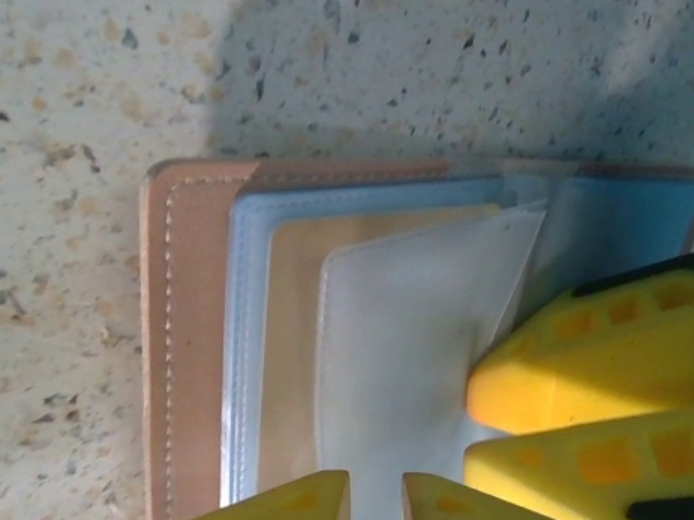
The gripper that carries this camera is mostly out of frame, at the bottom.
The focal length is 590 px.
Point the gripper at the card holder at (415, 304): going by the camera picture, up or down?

up

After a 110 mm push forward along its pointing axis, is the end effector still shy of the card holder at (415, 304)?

No

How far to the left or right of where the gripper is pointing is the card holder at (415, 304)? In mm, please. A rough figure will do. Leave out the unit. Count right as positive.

8

